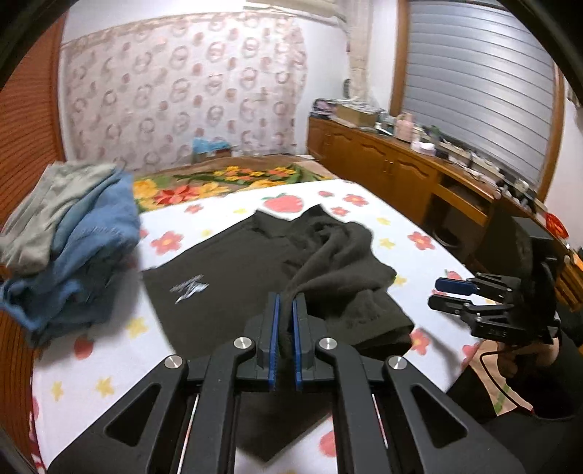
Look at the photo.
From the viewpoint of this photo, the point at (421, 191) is 123.0 centimetres away.
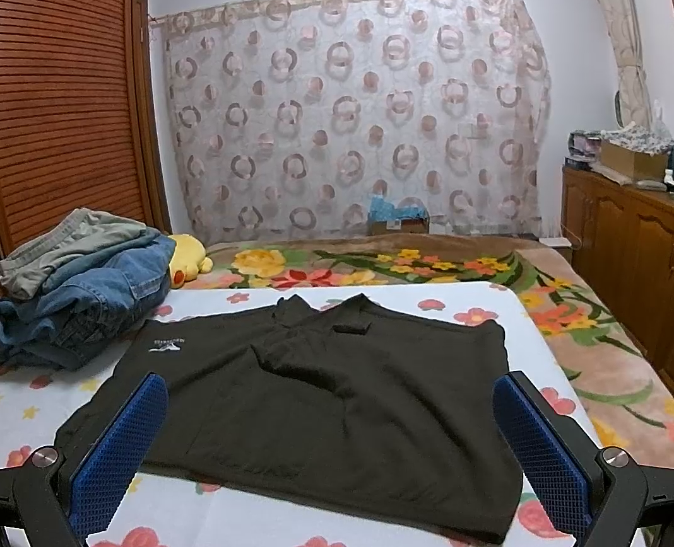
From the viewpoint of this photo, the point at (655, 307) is 119.6 centimetres away.
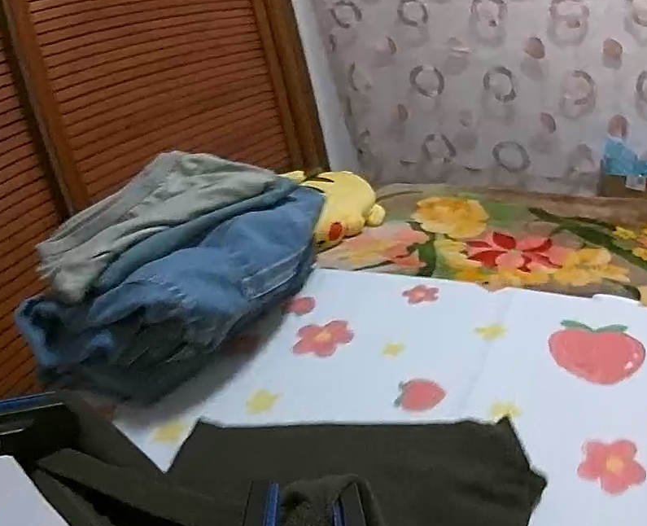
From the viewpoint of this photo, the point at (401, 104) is 220.5 centimetres away.
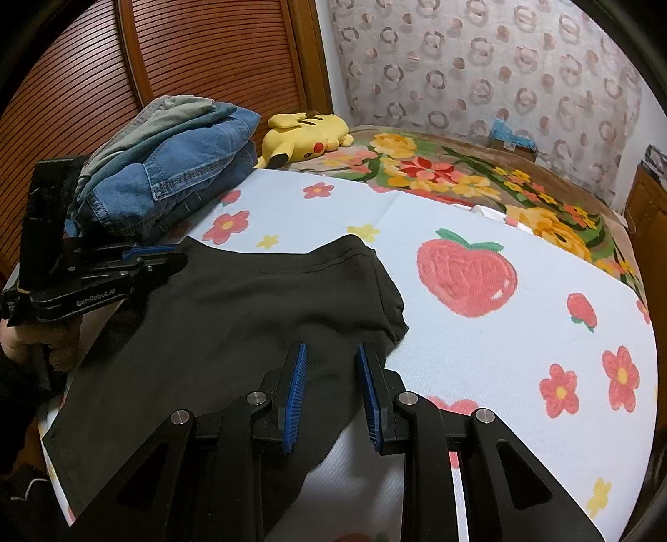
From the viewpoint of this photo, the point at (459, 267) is 18.1 centimetres away.
